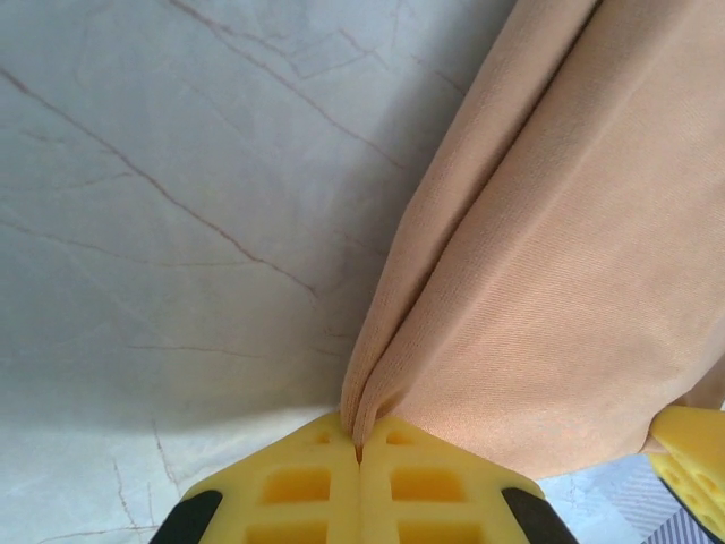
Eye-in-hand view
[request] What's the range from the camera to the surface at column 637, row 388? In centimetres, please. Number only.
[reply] 16.5
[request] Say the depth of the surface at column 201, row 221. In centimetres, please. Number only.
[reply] 6.3
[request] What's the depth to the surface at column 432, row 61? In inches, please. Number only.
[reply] 2.6
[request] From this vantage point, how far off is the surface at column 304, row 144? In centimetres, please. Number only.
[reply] 6.4
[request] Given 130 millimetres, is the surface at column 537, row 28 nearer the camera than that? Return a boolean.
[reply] true
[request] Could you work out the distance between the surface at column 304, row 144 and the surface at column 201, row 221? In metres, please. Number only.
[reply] 0.018
